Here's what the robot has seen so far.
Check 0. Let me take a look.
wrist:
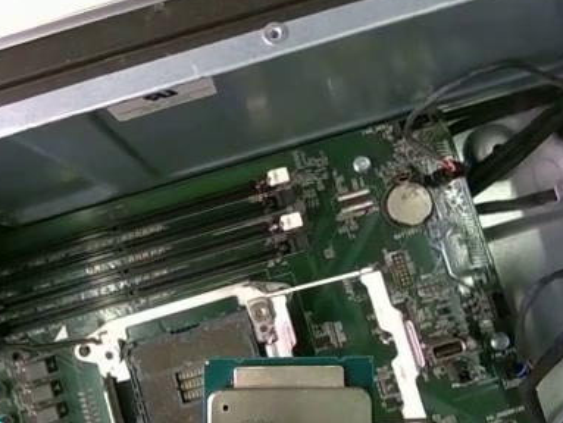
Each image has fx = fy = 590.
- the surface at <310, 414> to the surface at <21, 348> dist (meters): 0.166
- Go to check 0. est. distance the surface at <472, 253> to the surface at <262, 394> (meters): 0.152
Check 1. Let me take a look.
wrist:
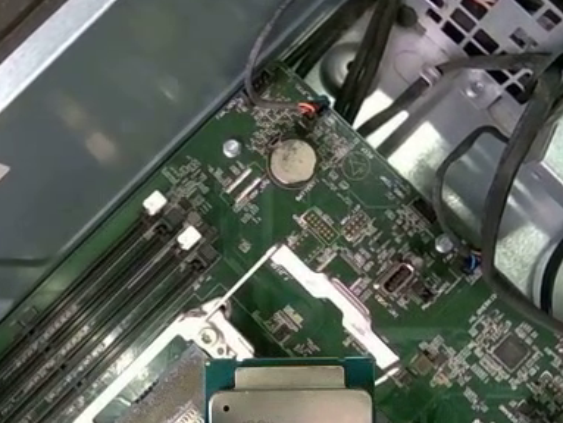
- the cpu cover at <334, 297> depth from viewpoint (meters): 0.251
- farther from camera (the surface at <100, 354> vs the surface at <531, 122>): surface at <100, 354>
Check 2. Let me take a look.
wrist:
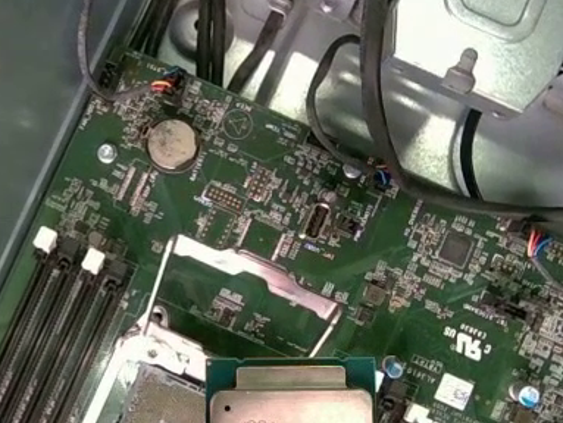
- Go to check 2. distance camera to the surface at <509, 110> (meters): 0.165
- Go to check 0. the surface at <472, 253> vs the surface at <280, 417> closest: surface at <280, 417>
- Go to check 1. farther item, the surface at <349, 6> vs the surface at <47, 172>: surface at <349, 6>
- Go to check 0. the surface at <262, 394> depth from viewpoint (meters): 0.153
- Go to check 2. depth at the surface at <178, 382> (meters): 0.230
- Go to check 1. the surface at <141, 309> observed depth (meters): 0.248
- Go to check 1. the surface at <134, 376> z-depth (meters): 0.245
